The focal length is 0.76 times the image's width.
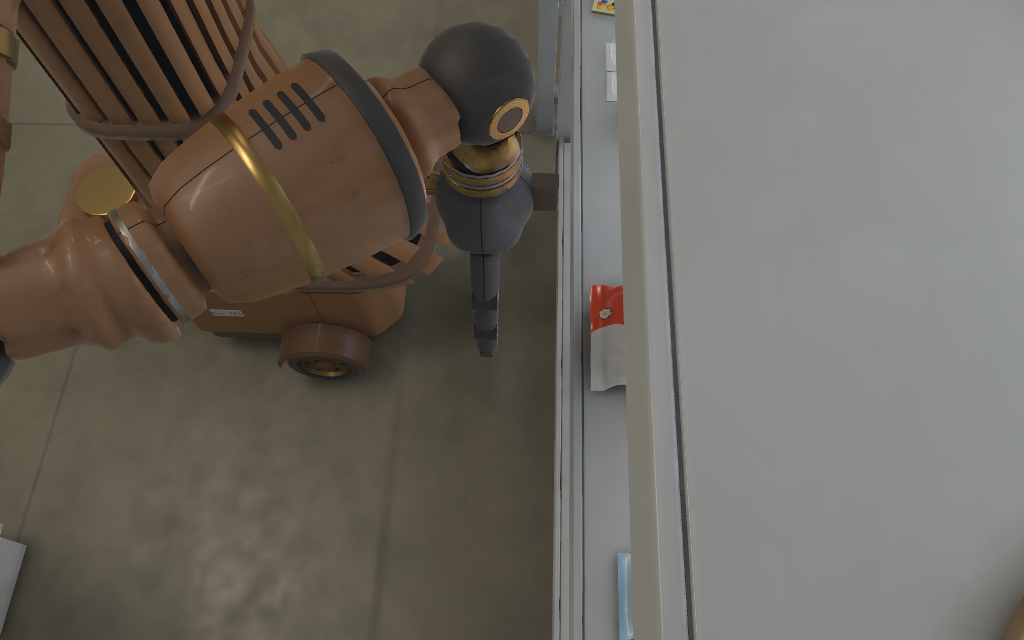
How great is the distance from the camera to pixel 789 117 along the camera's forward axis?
0.281 meters

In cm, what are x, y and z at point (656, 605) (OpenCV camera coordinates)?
(3.9, 7.7, 21.2)

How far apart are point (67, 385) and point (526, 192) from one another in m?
1.163

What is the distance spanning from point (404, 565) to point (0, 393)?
79.7cm

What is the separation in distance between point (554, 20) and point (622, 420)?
2.991ft

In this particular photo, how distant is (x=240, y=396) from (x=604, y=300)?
894mm

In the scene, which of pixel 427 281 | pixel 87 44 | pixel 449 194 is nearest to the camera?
pixel 449 194

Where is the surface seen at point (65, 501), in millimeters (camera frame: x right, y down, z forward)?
(-746, 303, 1316)

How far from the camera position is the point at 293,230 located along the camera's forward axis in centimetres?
42.3

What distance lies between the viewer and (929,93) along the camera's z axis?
28.4 centimetres

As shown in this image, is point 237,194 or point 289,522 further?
point 289,522

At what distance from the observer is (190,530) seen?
1.292 meters

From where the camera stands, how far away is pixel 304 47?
1753 millimetres

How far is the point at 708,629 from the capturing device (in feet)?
0.678

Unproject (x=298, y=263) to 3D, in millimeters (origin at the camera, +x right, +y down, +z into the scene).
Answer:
(-120, -32, 441)

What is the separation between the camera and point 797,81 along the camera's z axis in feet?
0.944

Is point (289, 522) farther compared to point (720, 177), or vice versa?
point (289, 522)

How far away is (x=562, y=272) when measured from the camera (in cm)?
128.2

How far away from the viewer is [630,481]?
0.274m

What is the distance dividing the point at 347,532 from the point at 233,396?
0.326 metres

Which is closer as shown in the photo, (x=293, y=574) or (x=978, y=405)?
(x=978, y=405)

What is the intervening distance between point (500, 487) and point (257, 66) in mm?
744

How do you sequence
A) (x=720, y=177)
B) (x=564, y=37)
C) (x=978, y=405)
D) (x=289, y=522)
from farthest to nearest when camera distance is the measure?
(x=289, y=522) → (x=564, y=37) → (x=720, y=177) → (x=978, y=405)
